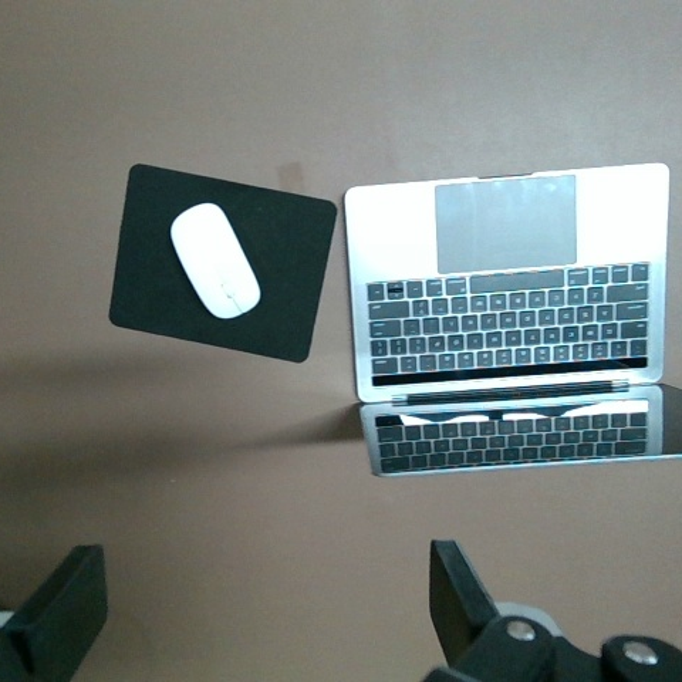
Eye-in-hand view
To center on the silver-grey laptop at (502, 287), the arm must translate right.
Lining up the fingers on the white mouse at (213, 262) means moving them 77 mm to the left and 111 mm up.
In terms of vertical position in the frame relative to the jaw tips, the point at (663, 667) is further down.
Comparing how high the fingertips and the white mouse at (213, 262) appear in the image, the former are lower.
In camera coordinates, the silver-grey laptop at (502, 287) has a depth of 531 mm.
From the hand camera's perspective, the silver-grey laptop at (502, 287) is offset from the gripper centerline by 87 mm up.
